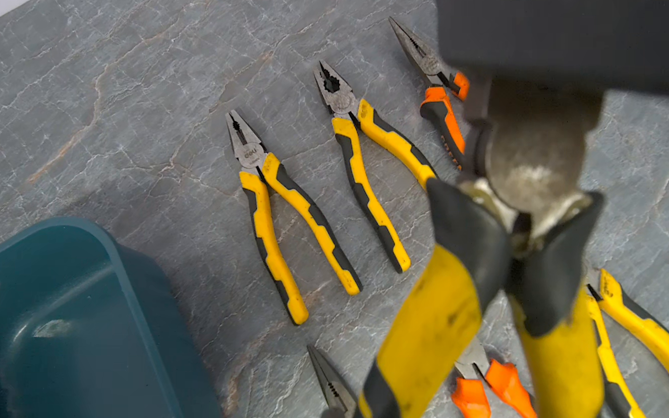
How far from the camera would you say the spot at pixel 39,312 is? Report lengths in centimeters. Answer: 27.8 centimeters.
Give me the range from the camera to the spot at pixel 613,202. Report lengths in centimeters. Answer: That's 23.4 centimeters.
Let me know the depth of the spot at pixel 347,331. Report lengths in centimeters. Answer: Depth: 23.9 centimeters.
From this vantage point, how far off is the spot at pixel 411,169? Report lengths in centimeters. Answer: That's 26.0 centimeters.
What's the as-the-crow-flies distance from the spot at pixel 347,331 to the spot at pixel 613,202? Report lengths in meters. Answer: Close to 0.212 meters.
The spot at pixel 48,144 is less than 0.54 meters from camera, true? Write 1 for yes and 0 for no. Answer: 1
